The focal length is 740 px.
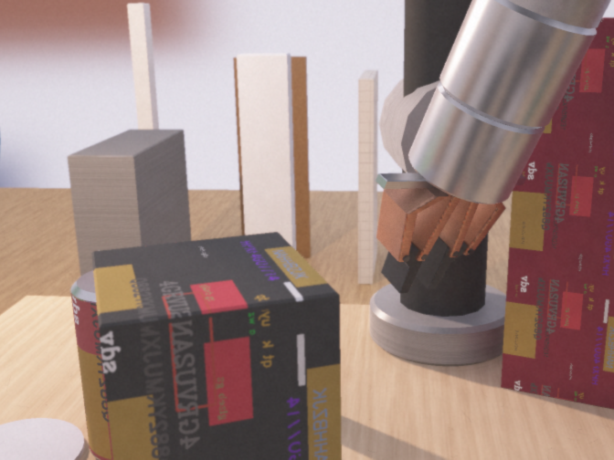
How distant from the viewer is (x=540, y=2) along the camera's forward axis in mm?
369

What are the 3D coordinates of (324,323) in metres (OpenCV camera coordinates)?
(0.005, 0.027, 0.216)

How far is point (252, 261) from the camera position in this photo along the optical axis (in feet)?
0.799

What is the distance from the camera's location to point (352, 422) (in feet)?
1.751

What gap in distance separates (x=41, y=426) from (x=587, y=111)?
440mm

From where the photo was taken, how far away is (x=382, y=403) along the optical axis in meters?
0.558

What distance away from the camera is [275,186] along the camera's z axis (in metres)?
2.235

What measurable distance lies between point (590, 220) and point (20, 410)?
441 mm

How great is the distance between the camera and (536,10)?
14.61 inches

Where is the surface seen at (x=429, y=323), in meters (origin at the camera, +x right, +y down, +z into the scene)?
(0.102, 0.078, 0.613)

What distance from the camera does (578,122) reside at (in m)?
0.499

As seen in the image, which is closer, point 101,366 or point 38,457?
point 101,366

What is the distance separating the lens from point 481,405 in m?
0.551

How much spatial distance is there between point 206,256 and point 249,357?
0.050 metres

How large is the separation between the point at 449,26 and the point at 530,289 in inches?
8.20

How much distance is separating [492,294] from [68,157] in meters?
2.042

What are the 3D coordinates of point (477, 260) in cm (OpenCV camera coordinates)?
(14.4, 2.6, 62.0)

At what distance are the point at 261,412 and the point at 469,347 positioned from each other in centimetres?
41.7

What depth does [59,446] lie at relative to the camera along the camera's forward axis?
1.658 ft
